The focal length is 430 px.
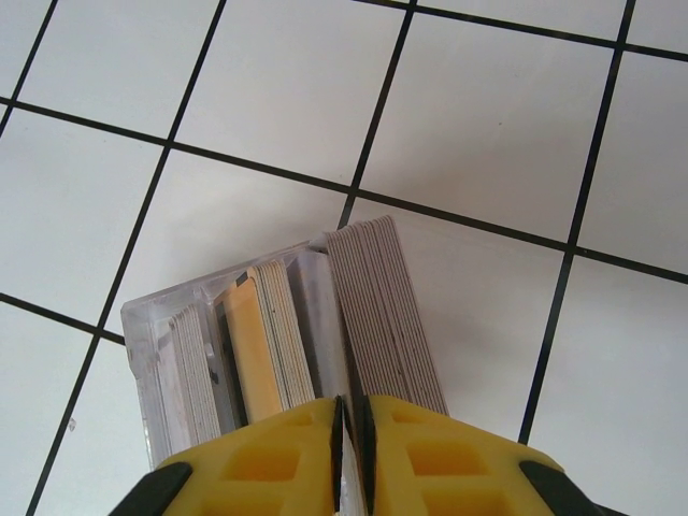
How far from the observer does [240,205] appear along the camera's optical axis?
207 mm

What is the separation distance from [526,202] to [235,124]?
14.5cm

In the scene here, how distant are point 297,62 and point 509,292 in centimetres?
15.3

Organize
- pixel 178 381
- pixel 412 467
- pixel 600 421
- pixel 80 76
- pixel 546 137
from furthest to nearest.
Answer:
pixel 80 76
pixel 546 137
pixel 600 421
pixel 178 381
pixel 412 467

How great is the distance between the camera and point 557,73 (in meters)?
0.197

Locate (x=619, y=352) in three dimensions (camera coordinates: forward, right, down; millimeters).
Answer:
(175, 115, 37)

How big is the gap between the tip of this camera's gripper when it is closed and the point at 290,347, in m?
0.040

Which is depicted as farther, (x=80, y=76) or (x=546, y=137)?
(x=80, y=76)

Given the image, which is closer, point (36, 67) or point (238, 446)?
point (238, 446)

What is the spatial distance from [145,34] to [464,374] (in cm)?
24.0

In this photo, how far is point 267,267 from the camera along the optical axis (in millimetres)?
135

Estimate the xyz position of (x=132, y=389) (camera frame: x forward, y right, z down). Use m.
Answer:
(0.199, -0.099, 0.060)

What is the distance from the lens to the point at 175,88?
222mm

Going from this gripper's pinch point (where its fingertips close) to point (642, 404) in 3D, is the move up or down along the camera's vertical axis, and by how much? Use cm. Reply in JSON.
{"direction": "down", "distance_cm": 2.4}

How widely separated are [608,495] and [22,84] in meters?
0.351

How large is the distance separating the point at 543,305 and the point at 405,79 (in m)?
0.124

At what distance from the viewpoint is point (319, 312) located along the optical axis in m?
0.129

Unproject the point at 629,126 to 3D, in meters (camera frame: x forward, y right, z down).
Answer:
(0.189, 0.129, -0.061)

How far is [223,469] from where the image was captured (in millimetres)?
63

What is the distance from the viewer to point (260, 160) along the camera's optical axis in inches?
8.24

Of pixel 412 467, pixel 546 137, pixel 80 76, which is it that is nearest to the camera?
pixel 412 467

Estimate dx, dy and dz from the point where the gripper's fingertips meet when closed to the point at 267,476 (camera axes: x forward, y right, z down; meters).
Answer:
(-0.021, -0.015, 0.002)

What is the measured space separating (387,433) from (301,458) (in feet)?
0.050

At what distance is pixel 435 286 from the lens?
0.189 meters

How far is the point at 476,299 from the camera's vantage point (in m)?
0.186

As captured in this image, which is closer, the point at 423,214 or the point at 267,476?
the point at 267,476

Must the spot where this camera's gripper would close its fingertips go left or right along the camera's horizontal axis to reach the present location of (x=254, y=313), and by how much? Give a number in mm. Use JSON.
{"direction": "left", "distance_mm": 30}
